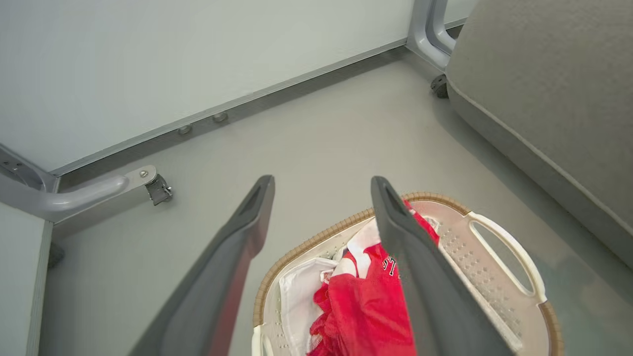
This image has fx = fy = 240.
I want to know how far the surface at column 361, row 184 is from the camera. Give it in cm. ~50.8cm
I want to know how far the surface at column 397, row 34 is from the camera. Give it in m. ~0.644m
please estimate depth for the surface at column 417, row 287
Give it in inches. ~2.5in
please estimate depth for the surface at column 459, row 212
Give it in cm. ~30.6cm
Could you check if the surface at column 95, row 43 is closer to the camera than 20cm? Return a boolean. false
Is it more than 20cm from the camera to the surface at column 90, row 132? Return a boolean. true
